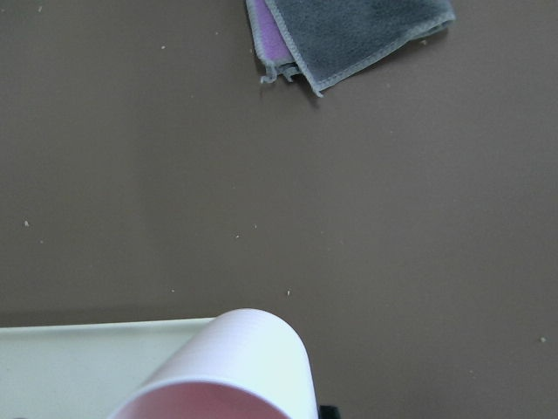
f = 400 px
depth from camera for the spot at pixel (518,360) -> Approximately 25.8 centimeters.
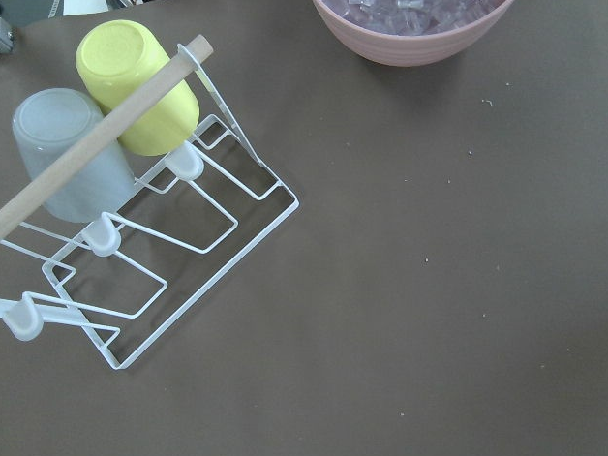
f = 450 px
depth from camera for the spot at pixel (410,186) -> Approximately 42.2 centimeters.
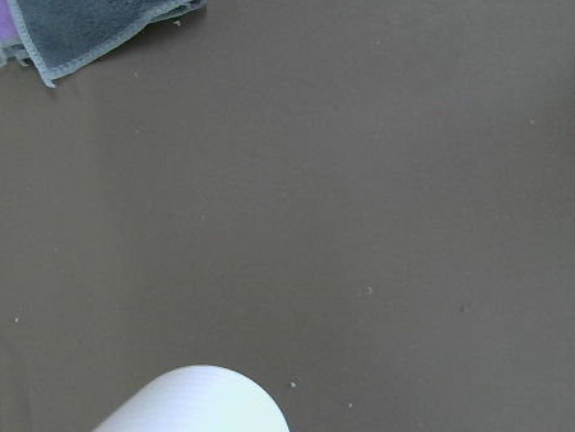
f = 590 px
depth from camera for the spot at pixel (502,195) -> Approximately 30.9 centimeters.
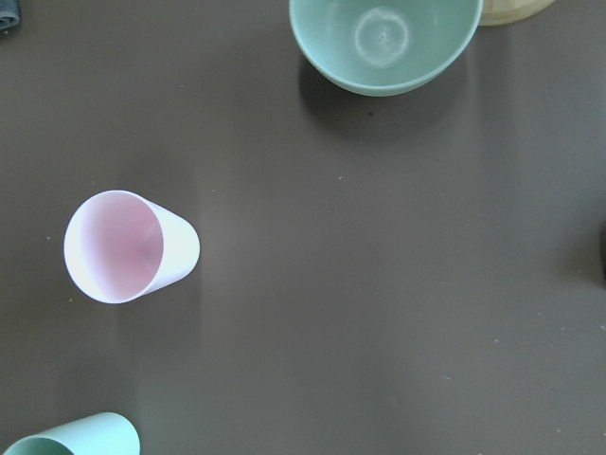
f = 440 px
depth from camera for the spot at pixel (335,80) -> Approximately 30.6 centimeters.
